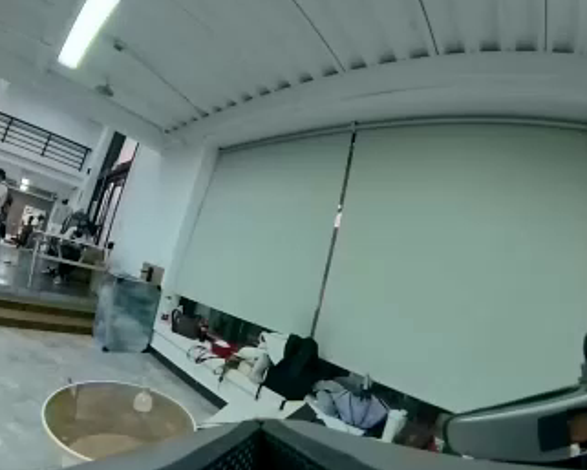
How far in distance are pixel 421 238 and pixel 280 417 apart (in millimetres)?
1427

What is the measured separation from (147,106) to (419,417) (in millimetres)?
4209

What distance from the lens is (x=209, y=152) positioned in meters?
3.221

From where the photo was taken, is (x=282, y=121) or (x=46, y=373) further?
(x=282, y=121)

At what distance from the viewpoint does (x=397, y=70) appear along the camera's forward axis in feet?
6.198

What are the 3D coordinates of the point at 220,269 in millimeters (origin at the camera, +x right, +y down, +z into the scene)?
(-719, 334, 2631)

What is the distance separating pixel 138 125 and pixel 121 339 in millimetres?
2878

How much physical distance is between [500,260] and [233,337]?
85.37 inches

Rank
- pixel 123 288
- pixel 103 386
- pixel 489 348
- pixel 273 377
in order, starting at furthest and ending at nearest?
pixel 123 288, pixel 273 377, pixel 489 348, pixel 103 386

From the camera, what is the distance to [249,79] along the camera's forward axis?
247.7cm

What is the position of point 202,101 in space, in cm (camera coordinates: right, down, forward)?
(-98.3, -153.9, 292.6)

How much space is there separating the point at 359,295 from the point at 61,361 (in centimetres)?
246.0

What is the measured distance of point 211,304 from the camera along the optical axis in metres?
2.541

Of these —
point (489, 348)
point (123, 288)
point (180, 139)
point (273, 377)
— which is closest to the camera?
point (489, 348)

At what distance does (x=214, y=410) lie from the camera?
1.826 meters

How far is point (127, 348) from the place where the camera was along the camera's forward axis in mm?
2390

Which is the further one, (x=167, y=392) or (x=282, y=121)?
(x=282, y=121)

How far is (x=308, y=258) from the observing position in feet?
7.156

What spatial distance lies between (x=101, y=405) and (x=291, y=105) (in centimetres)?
254.0

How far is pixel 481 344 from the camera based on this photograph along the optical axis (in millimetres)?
1363

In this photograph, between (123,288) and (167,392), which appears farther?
(123,288)

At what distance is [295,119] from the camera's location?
2.506 meters

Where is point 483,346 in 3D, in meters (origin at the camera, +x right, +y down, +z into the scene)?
(1.101, 0.584, 1.353)
